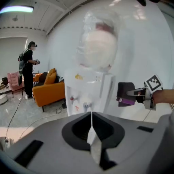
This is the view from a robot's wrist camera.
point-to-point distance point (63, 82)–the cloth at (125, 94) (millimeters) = 1289
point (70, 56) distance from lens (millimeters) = 968
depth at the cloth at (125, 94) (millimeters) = 243
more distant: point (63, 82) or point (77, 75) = point (63, 82)
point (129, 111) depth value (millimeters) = 480
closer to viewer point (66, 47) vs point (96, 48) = point (96, 48)
